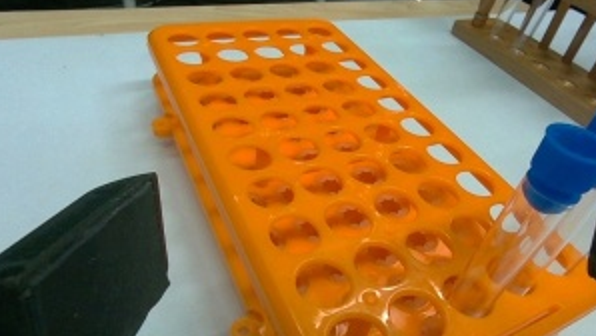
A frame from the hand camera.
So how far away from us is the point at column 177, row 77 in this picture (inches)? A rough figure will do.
About 9 in from the camera.
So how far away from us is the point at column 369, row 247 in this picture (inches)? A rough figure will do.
About 6 in from the camera.
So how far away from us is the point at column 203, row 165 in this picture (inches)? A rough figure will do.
About 7 in from the camera.
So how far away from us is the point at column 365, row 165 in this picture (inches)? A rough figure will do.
About 8 in from the camera.
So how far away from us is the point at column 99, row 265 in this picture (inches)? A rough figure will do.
About 3 in from the camera.
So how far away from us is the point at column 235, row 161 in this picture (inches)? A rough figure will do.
About 7 in from the camera.
